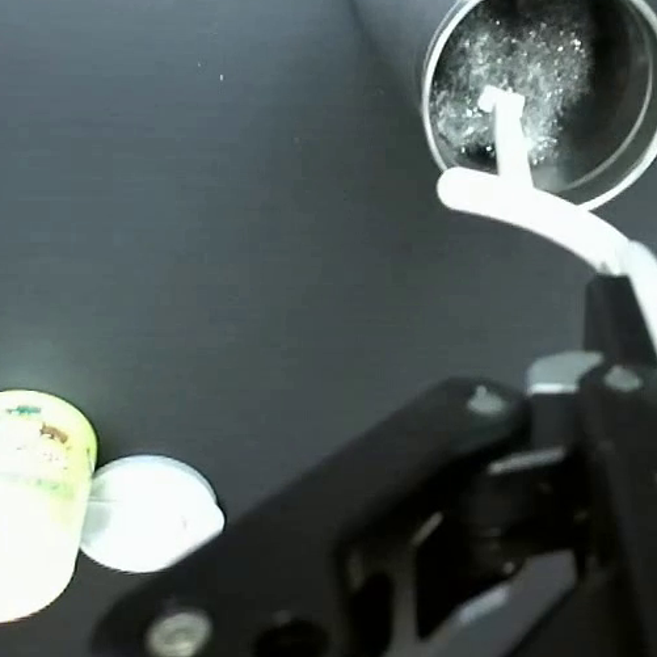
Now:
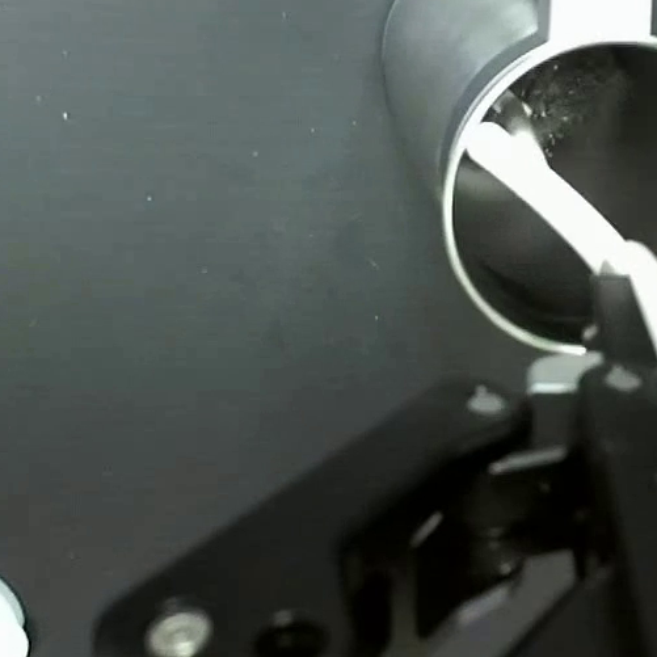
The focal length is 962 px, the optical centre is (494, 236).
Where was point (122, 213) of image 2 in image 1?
[275, 155]
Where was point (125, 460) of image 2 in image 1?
[290, 361]
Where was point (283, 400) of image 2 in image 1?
[417, 298]
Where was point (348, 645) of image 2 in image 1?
on the gripper
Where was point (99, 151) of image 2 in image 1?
[252, 105]
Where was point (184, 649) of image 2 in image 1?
on the gripper
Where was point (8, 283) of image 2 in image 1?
[185, 225]
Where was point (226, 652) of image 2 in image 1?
on the gripper
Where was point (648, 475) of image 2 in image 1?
on the gripper
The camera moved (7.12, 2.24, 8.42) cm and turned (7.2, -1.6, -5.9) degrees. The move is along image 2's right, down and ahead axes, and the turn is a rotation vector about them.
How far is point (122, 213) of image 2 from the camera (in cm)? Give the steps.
Match in image 1: (275, 155)
Lens distortion: small
Without the rotation = (275, 155) rotated by (-7.2, 1.6, 5.9) degrees = (307, 256)
Shift in x = 307 - 122 = 185 px
Pixels from centre = 307 - 494 = -187 px
Depth = (focal length * move right - pixels from centre * move ahead) / shift = (962 * 7.12 - (-187) * 8.42) / 185 = (6849.44 - (-1574.54)) / 185 = 8423.98 / 185 = 45.5 cm
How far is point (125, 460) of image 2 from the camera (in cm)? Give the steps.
Match in image 1: (290, 361)
Lens distortion: small
Without the rotation = (290, 361) rotated by (-7.2, 1.6, 5.9) degrees = (295, 464)
Shift in x = 295 - 125 = 170 px
Pixels from centre = 295 - 494 = -199 px
Depth = (focal length * move right - pixels from centre * move ahead) / shift = (962 * 7.12 - (-199) * 8.42) / 170 = (6849.44 - (-1675.58)) / 170 = 8525.02 / 170 = 50.1 cm
